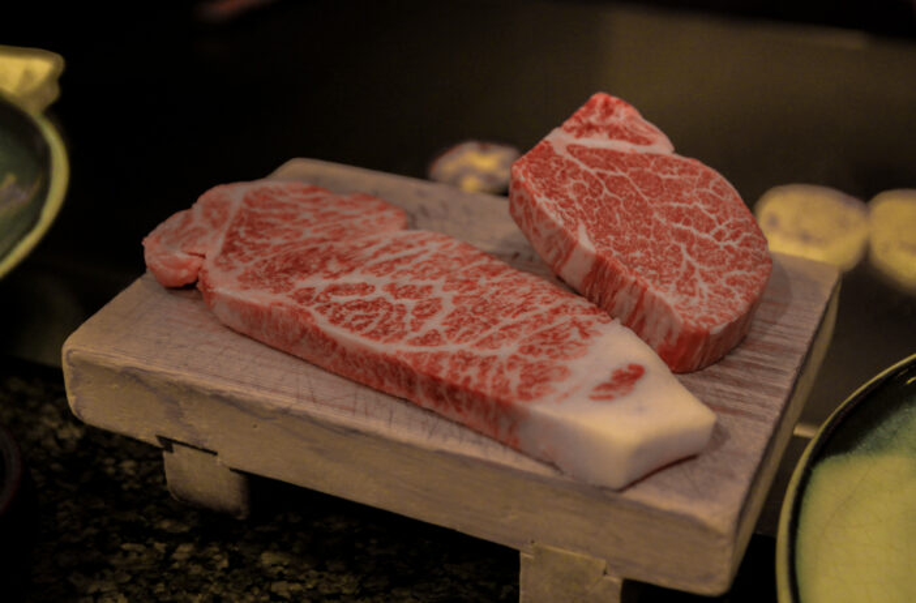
the spot at (594, 337) → the wooden stand leg located at (204, 480) length: 0.160 m
the wooden stand leg located at (204, 480) camera depth: 0.581 m
the thick cut of raw beef located at (456, 337) distance from viewpoint: 0.539 m
measured distance the thick cut of raw beef located at (456, 337) to the spot at (670, 398): 0.081 m
spatial distance the spot at (381, 385) to the spot at (112, 370): 0.100 m
distance from camera to the spot at (381, 385): 0.542 m
camera range to the spot at (670, 398): 0.504 m
